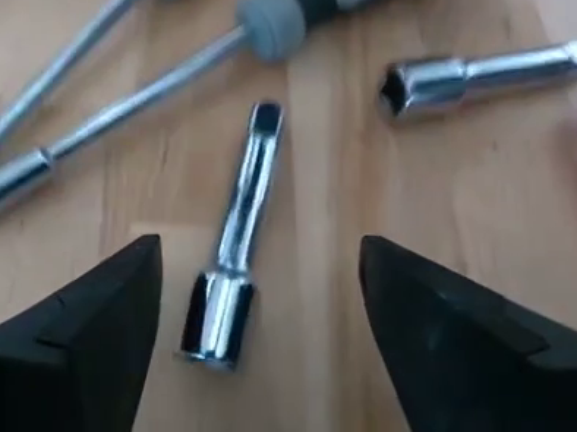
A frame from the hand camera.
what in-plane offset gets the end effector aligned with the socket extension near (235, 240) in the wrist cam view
0.7 cm to the left and 0.1 cm up

